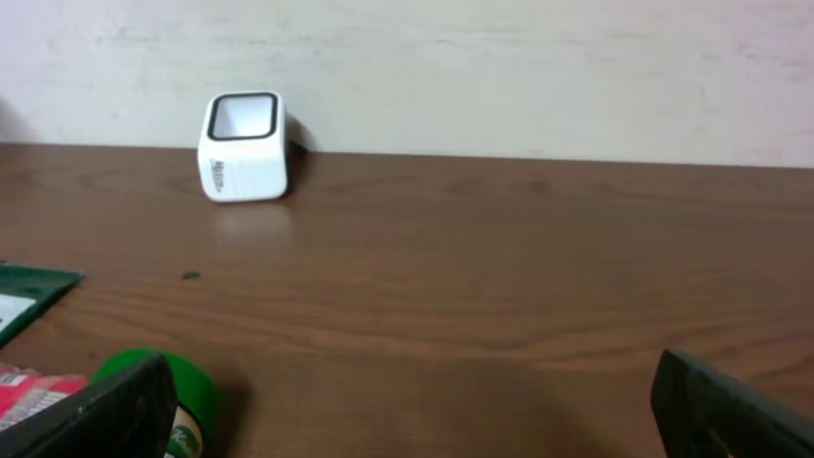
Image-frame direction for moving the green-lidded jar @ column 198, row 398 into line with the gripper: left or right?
right
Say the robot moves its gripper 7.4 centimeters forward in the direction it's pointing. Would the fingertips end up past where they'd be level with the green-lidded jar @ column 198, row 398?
No.
